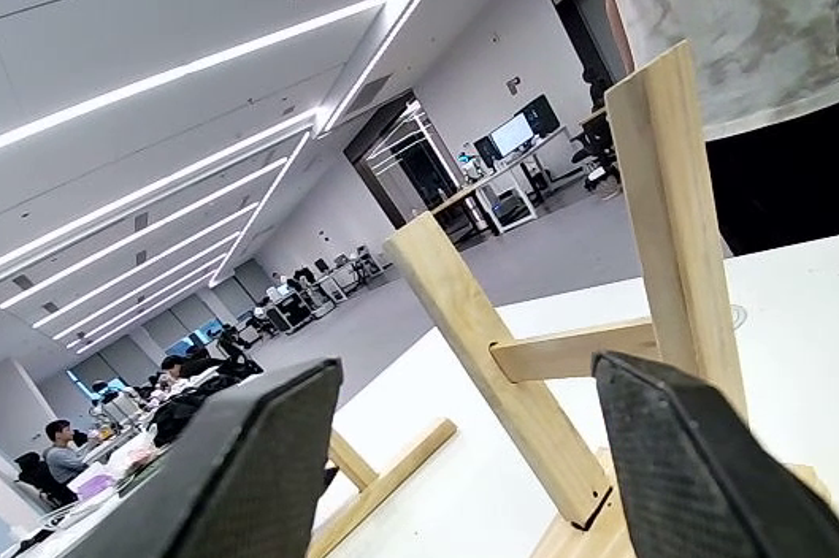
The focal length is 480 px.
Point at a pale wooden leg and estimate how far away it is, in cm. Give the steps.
Pixel: (549, 443)
Opposite edges: (406, 225), (595, 512)
Apparent span = sqrt((595 - 406)^2 + (512 - 225)^2) = 344 px
Real span: about 22.8 cm
Distance = focal length * real span / apparent span = 480 * 22.8 / 344 = 31.8 cm
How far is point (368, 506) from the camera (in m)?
0.530
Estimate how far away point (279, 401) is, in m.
0.073
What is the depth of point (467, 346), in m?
0.296
